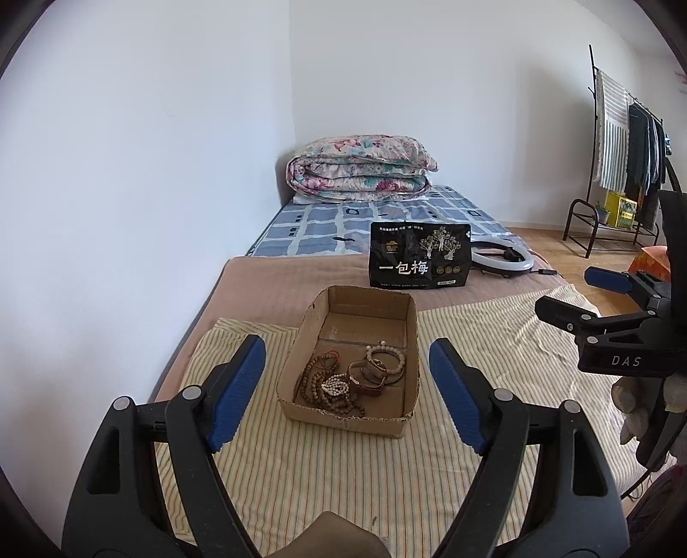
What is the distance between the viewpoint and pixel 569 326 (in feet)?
0.403

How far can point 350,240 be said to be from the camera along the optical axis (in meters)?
0.850

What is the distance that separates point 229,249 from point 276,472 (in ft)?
2.008

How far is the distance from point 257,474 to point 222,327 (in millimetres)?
298

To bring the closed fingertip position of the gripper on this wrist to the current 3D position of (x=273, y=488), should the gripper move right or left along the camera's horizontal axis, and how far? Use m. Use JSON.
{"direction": "left", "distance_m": 0.085}

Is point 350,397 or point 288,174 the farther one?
point 288,174

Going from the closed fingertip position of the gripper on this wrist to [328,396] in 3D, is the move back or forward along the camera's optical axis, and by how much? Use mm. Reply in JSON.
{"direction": "forward", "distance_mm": 206}

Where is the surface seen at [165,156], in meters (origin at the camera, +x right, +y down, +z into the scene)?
(-0.344, -0.218, 0.386)

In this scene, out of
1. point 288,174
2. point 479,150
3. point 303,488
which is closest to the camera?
point 303,488

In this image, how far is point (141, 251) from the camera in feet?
1.148

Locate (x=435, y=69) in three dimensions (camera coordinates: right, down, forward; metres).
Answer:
(0.594, -1.316, 1.287)

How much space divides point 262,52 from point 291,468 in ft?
4.324

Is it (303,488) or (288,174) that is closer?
(303,488)

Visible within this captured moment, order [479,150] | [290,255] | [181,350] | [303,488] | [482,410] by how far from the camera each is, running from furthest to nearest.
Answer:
1. [479,150]
2. [290,255]
3. [181,350]
4. [303,488]
5. [482,410]

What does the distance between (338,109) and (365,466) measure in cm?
174.5

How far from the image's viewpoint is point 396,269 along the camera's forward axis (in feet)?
1.875

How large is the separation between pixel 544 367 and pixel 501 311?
16.7 cm

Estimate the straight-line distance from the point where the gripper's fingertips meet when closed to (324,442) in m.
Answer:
0.247

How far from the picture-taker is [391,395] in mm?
347

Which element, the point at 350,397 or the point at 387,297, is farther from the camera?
the point at 387,297

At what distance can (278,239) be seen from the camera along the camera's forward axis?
2.999 feet

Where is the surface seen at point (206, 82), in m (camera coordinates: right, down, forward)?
(-0.345, -0.473, 0.470)

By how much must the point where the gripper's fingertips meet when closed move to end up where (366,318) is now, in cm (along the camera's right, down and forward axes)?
(4.2, 5.5, 37.0)

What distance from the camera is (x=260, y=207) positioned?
985 millimetres

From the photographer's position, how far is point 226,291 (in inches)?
23.26

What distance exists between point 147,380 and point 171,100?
0.526m

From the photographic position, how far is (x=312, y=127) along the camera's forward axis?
4.992ft
